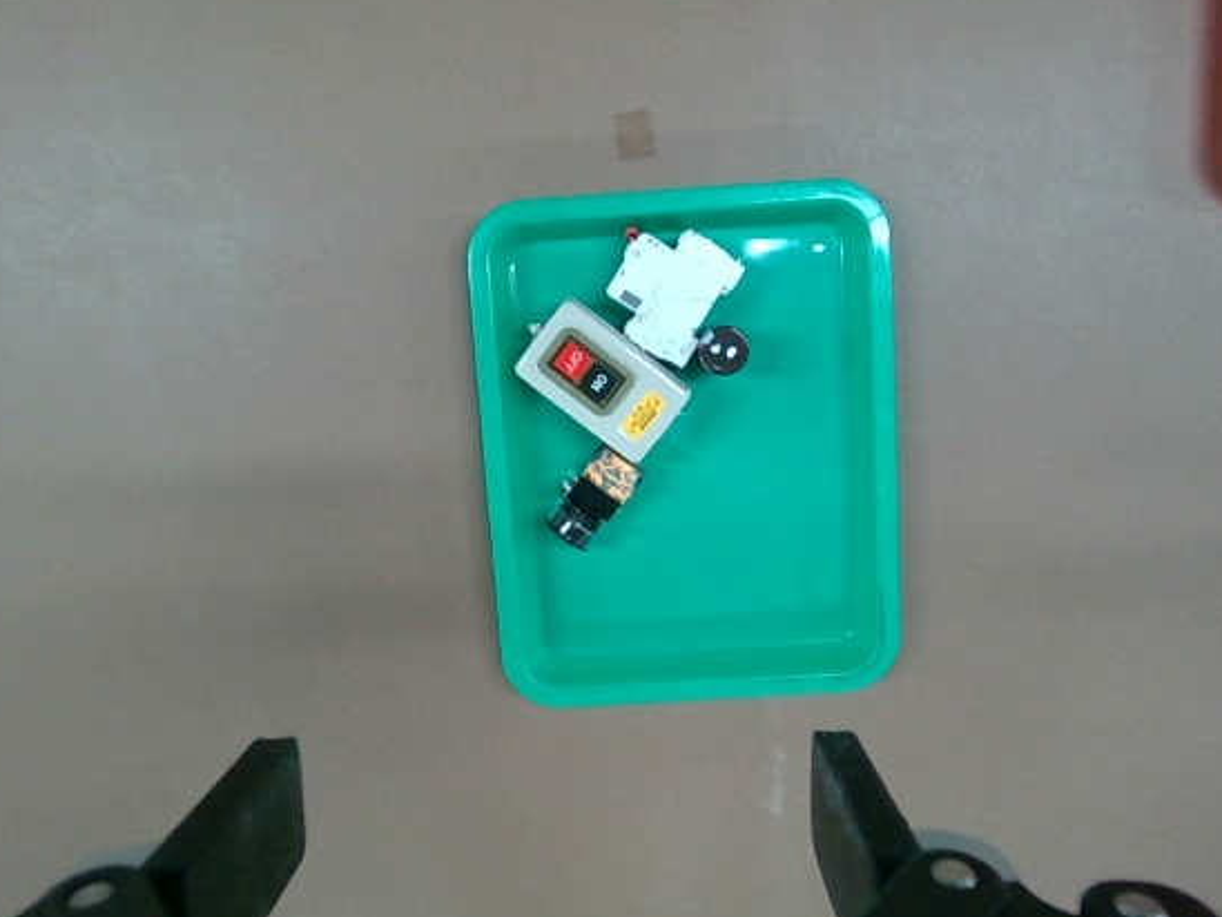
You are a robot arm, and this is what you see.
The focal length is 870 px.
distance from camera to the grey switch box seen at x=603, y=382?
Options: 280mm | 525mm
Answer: 525mm
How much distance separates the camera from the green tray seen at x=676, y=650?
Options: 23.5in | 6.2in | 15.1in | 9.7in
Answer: 23.5in
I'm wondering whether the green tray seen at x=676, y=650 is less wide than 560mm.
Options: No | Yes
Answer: Yes
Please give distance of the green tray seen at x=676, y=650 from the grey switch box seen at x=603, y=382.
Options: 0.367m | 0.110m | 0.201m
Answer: 0.201m
